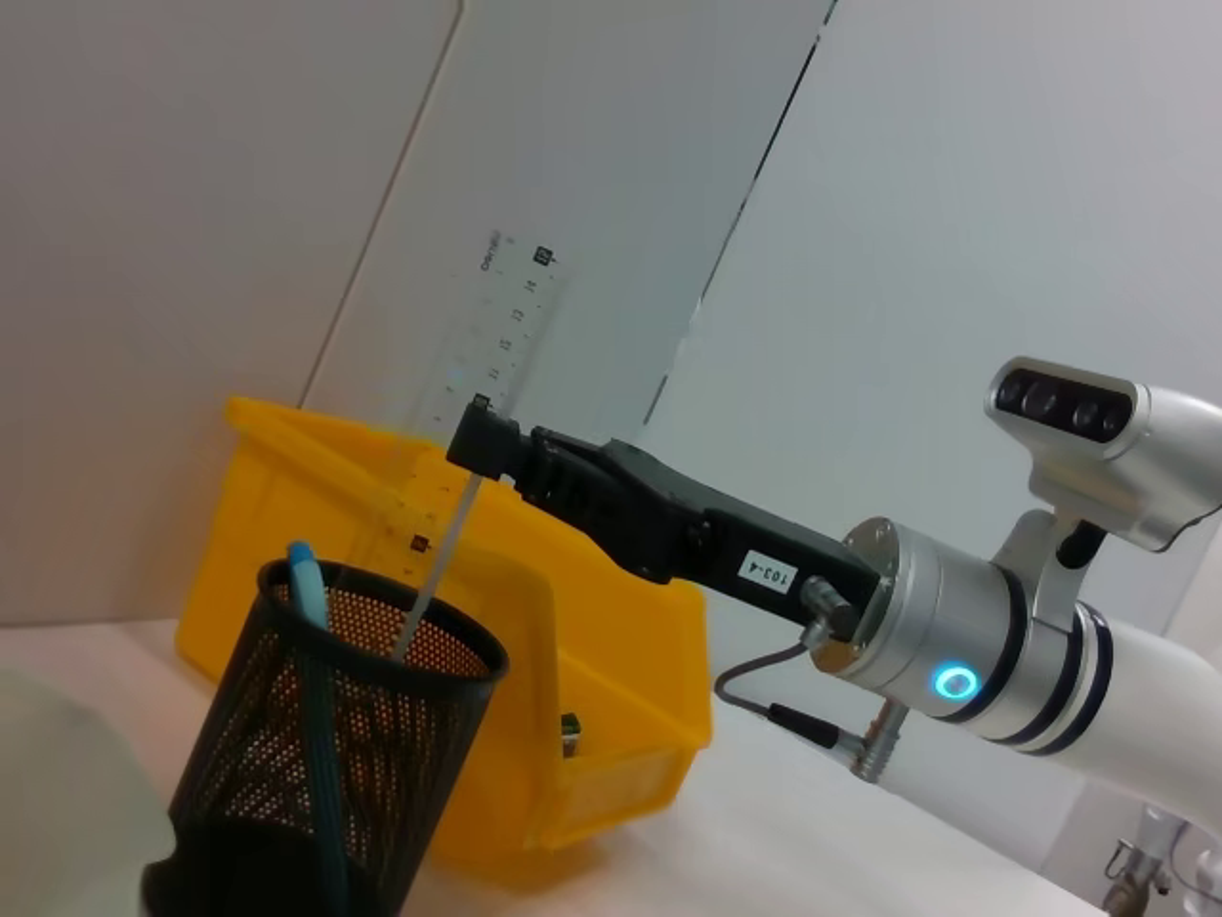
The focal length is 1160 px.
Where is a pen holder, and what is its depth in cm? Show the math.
Position in the image: (344, 746)
Opposite edges: (205, 722), (442, 812)
Size in the image = √((442 - 205)² + (812 - 722)²) = 254 px
Actual size ≈ 7.7 cm
Distance = focal length × actual size / size in the image = 1160 × 7.7 / 254 = 35.2 cm
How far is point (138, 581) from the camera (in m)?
0.546
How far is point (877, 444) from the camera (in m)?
0.871
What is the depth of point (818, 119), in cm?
91.2
